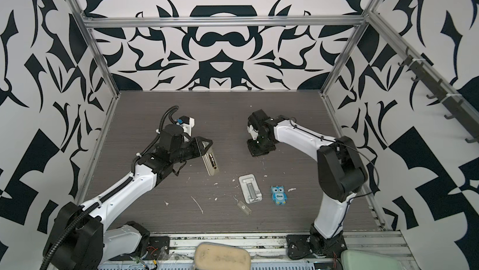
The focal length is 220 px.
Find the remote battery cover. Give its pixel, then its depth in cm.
(241, 204), 84.4 cm
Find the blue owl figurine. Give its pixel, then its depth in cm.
(279, 195), 85.3 cm
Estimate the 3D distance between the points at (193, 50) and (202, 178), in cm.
60.4
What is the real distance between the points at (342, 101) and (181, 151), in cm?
89.6
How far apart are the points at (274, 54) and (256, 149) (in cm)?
52.3
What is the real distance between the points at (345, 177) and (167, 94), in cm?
95.5
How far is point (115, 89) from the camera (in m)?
1.239
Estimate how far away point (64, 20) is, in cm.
89.1
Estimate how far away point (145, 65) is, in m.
1.152
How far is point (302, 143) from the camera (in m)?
0.593
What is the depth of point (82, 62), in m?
0.965
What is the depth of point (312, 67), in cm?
117.5
